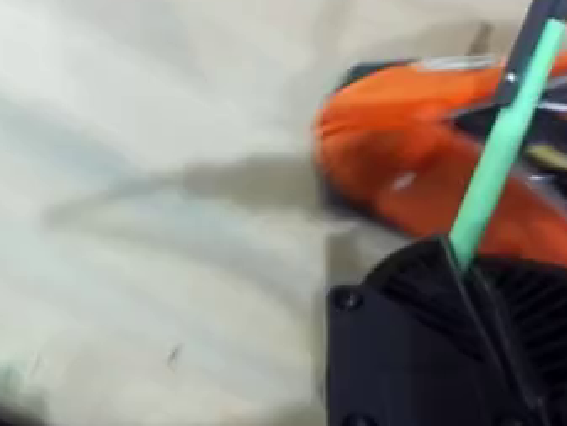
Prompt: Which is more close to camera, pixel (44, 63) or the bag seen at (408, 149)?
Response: The bag seen at (408, 149).

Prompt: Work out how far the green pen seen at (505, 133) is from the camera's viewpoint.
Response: 18.8 centimeters.

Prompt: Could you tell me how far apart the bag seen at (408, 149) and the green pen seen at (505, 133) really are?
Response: 7.8 centimeters.

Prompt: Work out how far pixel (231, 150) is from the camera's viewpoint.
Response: 33.9 centimeters.

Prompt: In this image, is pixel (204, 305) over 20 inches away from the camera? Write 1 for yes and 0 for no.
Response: 0

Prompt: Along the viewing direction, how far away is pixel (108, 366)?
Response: 33.9 centimeters.

